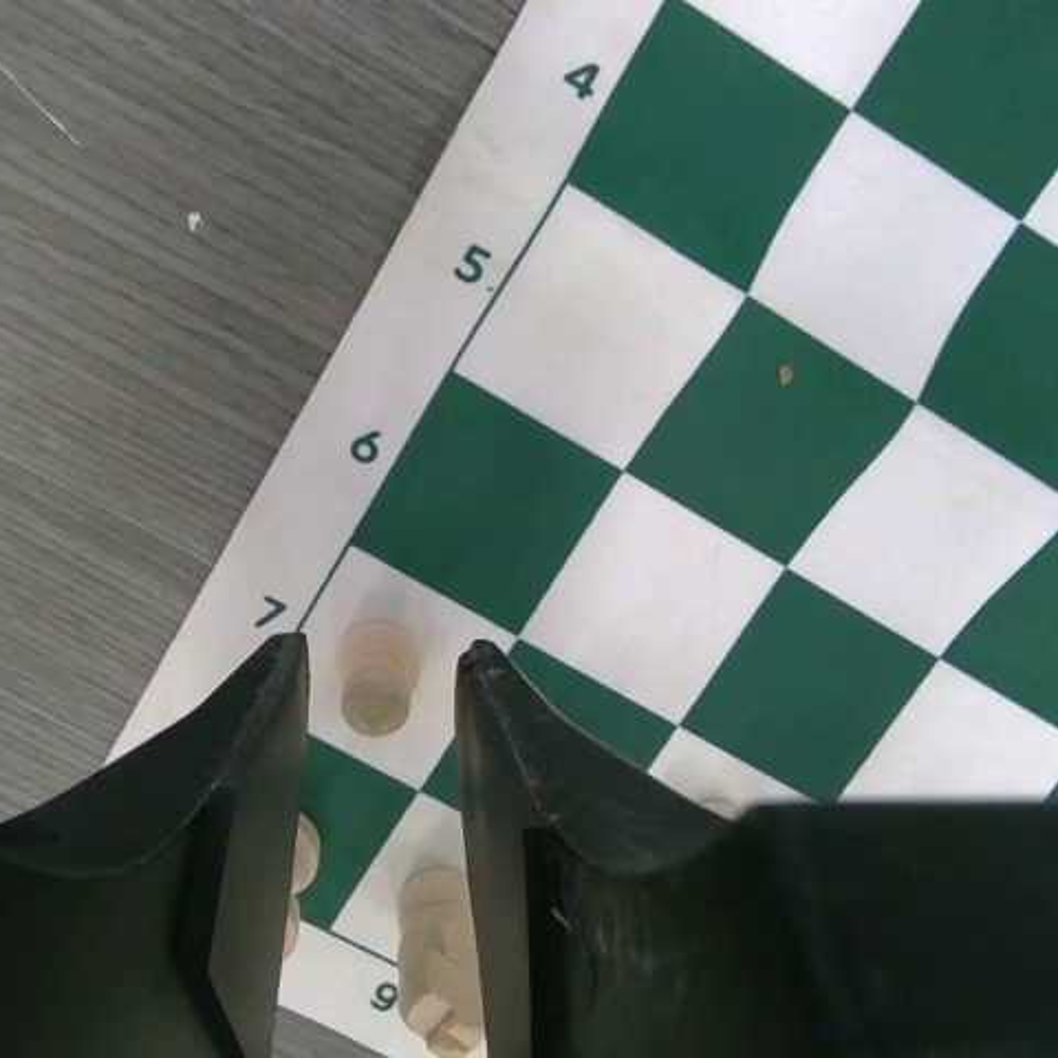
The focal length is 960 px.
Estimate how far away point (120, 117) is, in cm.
16.3
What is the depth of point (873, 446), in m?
0.17
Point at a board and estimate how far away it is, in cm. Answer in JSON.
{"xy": [816, 419], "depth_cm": 17.3}
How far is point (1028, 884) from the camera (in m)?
0.03
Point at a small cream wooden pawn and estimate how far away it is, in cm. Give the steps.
Pixel: (375, 660)
Endpoints: (379, 620), (379, 735)
Size in the image = 735 - 620 = 115 px
Actual size ~ 2.1 cm
Depth = focal length * actual size / size in the image = 960 * 2.1 / 115 = 17.5 cm
